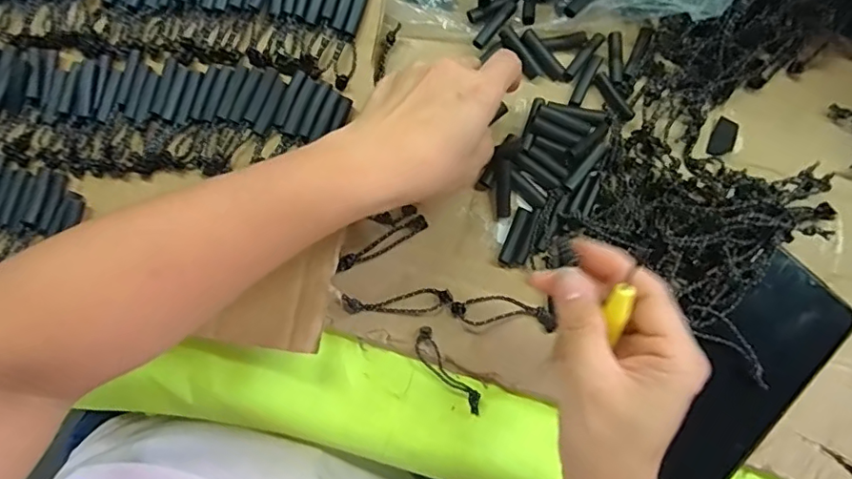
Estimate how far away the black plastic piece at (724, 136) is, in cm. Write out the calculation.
Opposite edges: (727, 118), (714, 156)
True size: about 2.7 cm
Size in pixels = sqrt((727 - 714)^2 + (156 - 118)^2) = 40 px
Focal length: about 540 px
Depth = focal length * true size / size in pixels = 540 * 2.7 / 40 = 36.5 cm
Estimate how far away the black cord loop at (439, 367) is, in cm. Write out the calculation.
Opposite edges: (417, 333), (479, 414)
True size: about 6.5 cm
Size in pixels = sqrt((479 - 417)^2 + (414 - 333)^2) = 102 px
Depth = focal length * true size / size in pixels = 540 * 6.5 / 102 = 34.4 cm
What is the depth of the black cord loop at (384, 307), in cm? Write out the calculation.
Opposite edges: (342, 307), (453, 299)
True size: about 7.1 cm
Size in pixels = sqrt((453 - 342)^2 + (307 - 299)^2) = 111 px
Depth = focal length * true size / size in pixels = 540 * 7.1 / 111 = 34.5 cm
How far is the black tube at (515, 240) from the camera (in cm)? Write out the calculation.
Opposite edges: (528, 210), (505, 266)
True size: about 3.9 cm
Size in pixels = sqrt((528 - 505)^2 + (266 - 210)^2) = 61 px
Depth = focal length * true size / size in pixels = 540 * 3.9 / 61 = 34.5 cm
